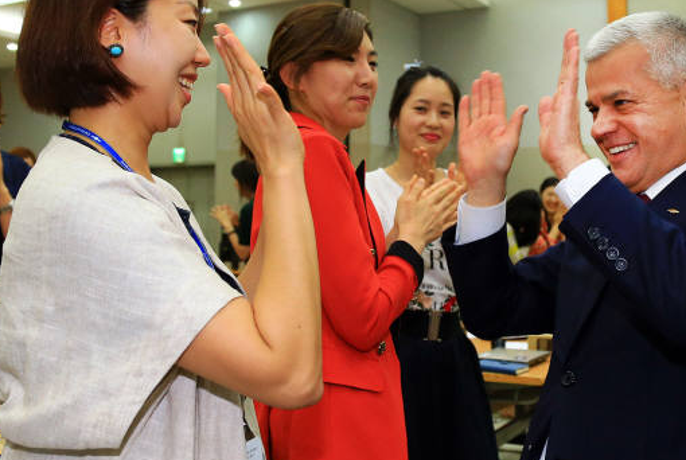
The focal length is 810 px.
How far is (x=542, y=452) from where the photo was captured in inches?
59.3

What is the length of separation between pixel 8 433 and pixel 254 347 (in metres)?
0.34

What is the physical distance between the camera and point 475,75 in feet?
36.1

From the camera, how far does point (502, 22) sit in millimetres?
10847

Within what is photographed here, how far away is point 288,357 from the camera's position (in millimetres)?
1026

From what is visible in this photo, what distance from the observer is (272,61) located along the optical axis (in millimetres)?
2111

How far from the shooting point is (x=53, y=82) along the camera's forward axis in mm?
1159

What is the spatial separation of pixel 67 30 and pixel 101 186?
27cm

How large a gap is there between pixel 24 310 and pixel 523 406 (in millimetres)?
3779

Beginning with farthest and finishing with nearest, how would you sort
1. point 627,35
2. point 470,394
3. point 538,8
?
point 538,8
point 470,394
point 627,35

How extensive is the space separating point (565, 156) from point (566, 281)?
304 mm

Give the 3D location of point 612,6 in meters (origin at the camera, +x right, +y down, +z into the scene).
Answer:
(3.38, -2.81, 10.10)

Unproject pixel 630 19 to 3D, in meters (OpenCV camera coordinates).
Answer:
(0.54, -0.40, 1.53)

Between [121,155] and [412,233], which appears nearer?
[121,155]

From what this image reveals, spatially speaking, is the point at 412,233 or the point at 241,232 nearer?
the point at 412,233

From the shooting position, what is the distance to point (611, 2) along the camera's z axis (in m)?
10.1

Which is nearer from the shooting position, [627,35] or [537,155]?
[627,35]

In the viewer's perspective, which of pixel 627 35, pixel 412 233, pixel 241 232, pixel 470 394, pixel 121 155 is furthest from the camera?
pixel 241 232

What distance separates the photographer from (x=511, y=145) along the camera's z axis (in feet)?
5.49

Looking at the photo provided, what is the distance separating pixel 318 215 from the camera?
5.61ft

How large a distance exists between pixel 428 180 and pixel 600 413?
1424 millimetres

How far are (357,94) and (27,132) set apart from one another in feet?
44.0

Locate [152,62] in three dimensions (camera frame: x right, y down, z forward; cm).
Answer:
(-28, -24, 118)
